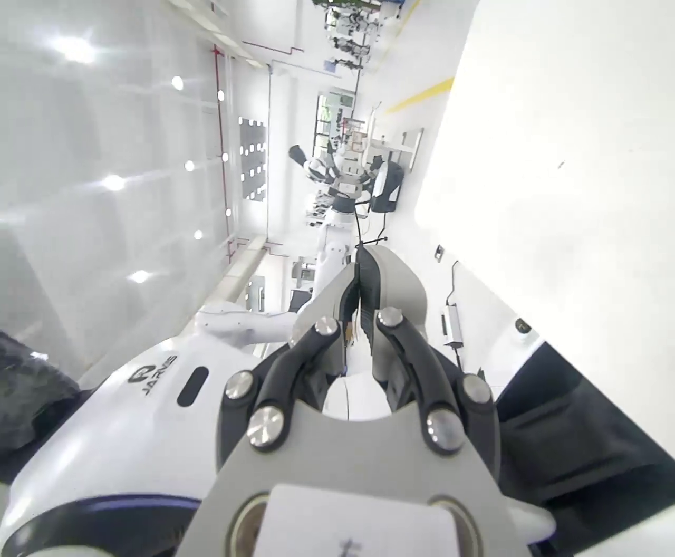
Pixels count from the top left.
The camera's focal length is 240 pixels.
[request] Checking: how far is the spot at pixel x=476, y=115 from my camera right now? (Unit: centimeters) No need to be exact. Just the number.
[reply] 53
[request] Tell me how far it is between the spot at pixel x=578, y=439 and the spot at pixel x=476, y=115. (Unit: centimeters) No need to be exact. Just the number.
[reply] 79
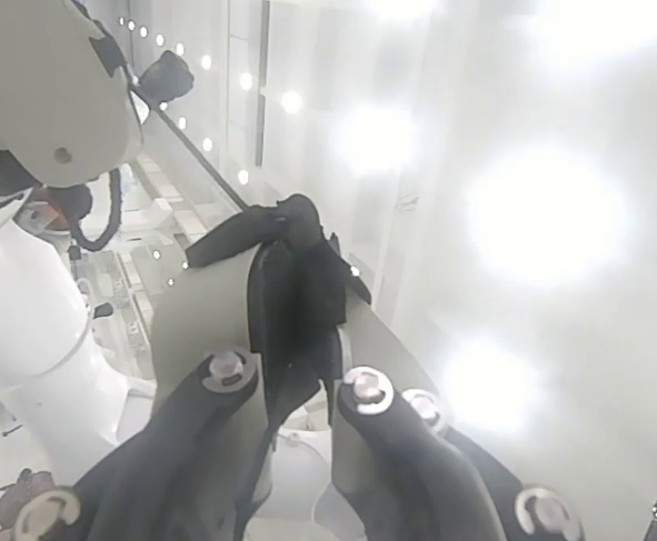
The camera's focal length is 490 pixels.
[request] Checking: how far is the spot at pixel x=209, y=11 from my camera right now? (Unit: centimeters) No need to be exact. Just the number.
[reply] 746
[request] Tell me how far it is between the spot at pixel x=65, y=107 and the spot at pixel x=209, y=11. (Unit: centimeters) No need to be exact. Just the number.
[reply] 848
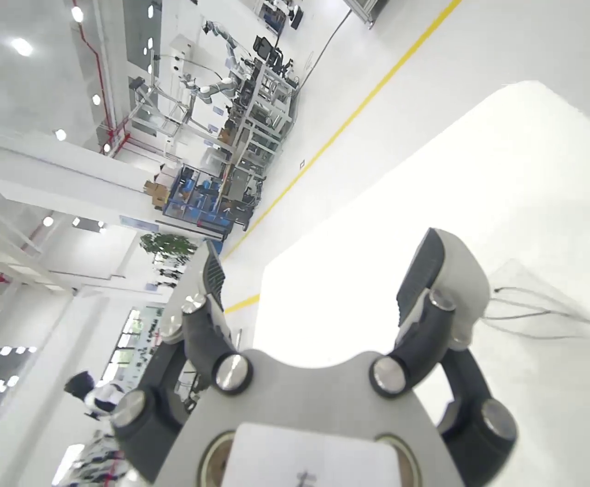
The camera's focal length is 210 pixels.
[request] Checking: how far is the spot at pixel x=334, y=155 from my camera right now? (Unit: centimeters) No need to be exact. Just the number.
[reply] 221
[request] Tell me how far it is between the spot at pixel x=289, y=143 and the spot at pixel x=390, y=213. (Unit: centimeters) No need to be exact. Just the number.
[reply] 362
